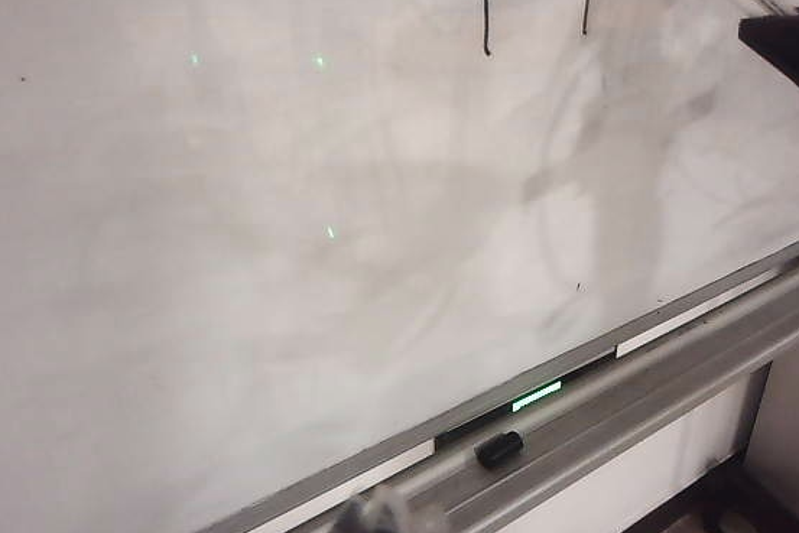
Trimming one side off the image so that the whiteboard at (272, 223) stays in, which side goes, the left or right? Right.
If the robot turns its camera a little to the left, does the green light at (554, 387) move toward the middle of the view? No.
